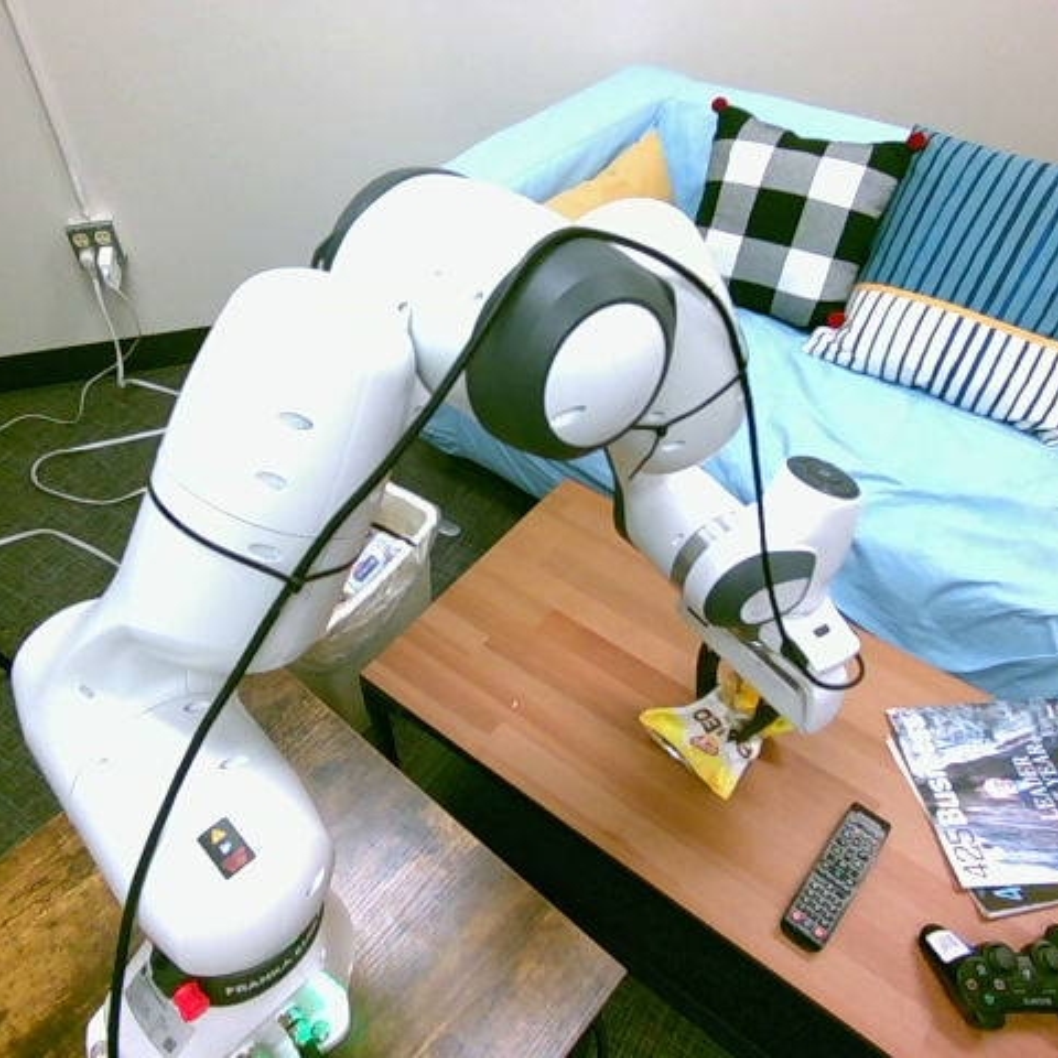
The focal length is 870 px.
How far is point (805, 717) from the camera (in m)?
0.832
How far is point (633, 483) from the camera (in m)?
0.757
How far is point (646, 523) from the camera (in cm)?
77.7
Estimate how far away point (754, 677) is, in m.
0.881
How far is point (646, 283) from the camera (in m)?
0.397
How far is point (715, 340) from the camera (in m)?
0.503
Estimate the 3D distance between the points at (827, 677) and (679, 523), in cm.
21.4
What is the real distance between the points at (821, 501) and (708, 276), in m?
0.310
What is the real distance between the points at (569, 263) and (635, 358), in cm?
5.1
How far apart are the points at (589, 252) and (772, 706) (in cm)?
62.5
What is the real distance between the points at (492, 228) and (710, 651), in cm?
64.4
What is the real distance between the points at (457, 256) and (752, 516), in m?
0.416
